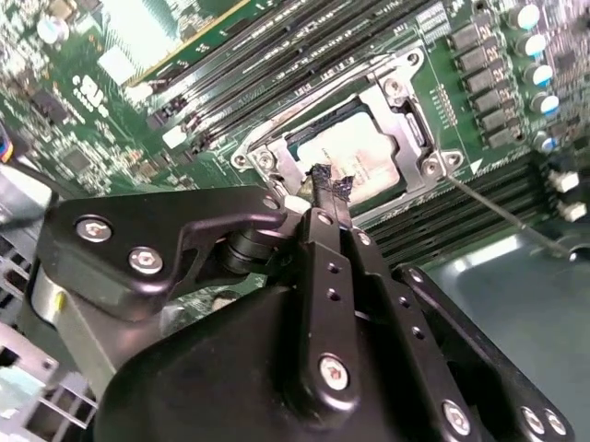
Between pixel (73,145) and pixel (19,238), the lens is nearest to pixel (73,145).
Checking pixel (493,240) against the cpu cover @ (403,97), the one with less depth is the cpu cover @ (403,97).
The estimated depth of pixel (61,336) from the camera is 75 mm.
